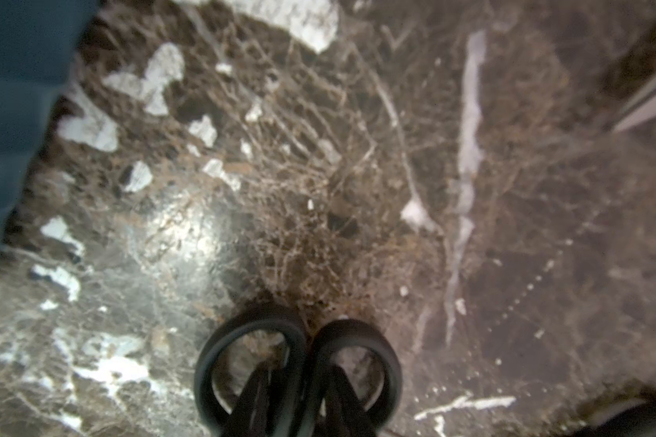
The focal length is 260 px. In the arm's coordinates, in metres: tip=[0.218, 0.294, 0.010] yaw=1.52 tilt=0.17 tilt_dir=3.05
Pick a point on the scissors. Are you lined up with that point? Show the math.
Scissors: at (275, 433)
Going straight down, the gripper lands at: (293, 385)
Offset right in the image ≈ -0.006 m
Offset up in the image ≈ -0.013 m
Image right, in the arm's axes = (cos(yaw), sin(yaw)) = (cos(1.52), sin(1.52)) = (0.051, 0.999)
Image up, in the arm's axes = (-sin(yaw), cos(yaw)) = (-0.999, 0.051)
Move = offset right × image right + offset up × image up = -0.006 × (0.051, 0.999) + (-0.013) × (-0.999, 0.051) = (0.013, -0.007) m
New position = tip + move = (0.218, 0.294) + (0.013, -0.007) = (0.231, 0.287) m
Length of the move = √(0.013² + (-0.007)²) = 0.015 m
Lined up (within 0.02 m)? 0.015 < 0.02, so yes
